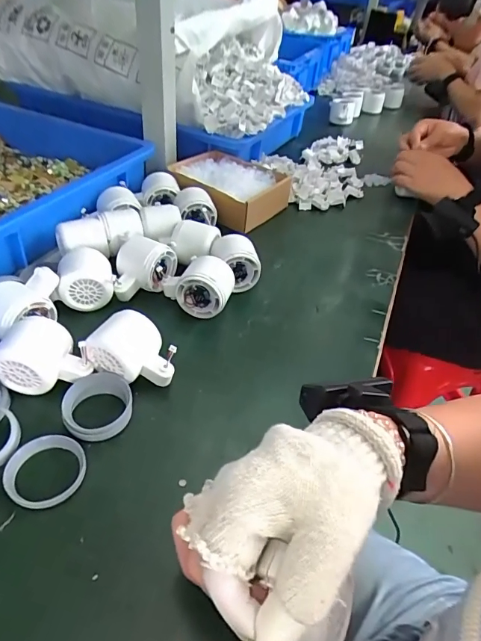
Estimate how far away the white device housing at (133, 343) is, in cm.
40.8
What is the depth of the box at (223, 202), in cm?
71.5
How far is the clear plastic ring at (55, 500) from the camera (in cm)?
34.3
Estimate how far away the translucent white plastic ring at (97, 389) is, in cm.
38.0
